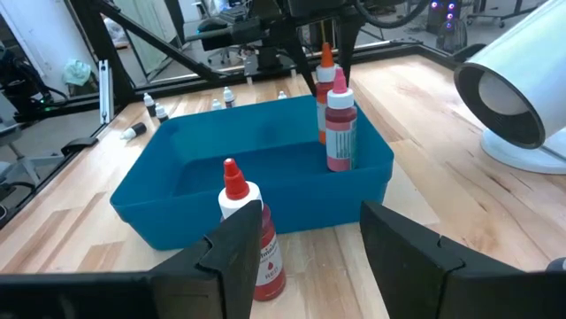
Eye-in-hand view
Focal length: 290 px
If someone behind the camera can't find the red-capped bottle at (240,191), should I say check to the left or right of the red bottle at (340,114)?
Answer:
Left
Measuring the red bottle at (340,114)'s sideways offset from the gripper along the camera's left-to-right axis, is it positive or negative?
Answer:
Positive
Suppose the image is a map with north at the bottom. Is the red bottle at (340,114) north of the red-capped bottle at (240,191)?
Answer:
No
